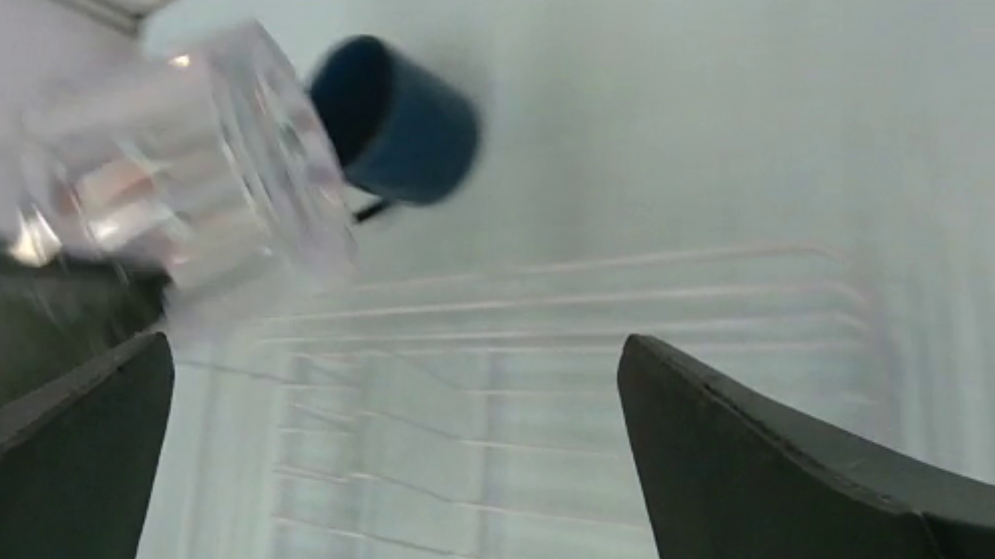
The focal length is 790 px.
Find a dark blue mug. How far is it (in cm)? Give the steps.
Pixel: (394, 125)
Endpoints: (367, 36), (431, 203)
Apparent span = sqrt((431 - 367)**2 + (203 - 36)**2) = 179 px
Physical span ~ 11.0 cm
Depth = focal length * physical span / apparent span = 790 * 11.0 / 179 = 48.5 cm
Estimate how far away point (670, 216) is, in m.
0.399
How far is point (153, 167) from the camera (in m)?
0.169
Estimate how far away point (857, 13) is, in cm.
35.8
